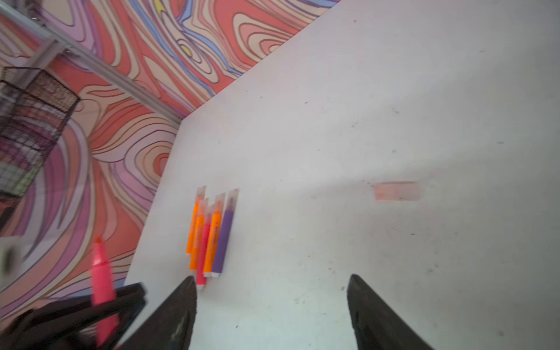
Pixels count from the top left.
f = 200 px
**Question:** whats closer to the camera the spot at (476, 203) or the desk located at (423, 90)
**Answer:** the spot at (476, 203)

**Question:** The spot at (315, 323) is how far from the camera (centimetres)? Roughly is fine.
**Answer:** approximately 20 centimetres

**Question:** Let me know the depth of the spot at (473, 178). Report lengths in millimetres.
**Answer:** approximately 165 millimetres

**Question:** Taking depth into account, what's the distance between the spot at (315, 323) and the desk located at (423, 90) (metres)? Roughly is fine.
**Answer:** approximately 0.26 metres

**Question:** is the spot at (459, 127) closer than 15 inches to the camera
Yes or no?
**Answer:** yes

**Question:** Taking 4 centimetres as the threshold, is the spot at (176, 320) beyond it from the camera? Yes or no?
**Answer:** yes

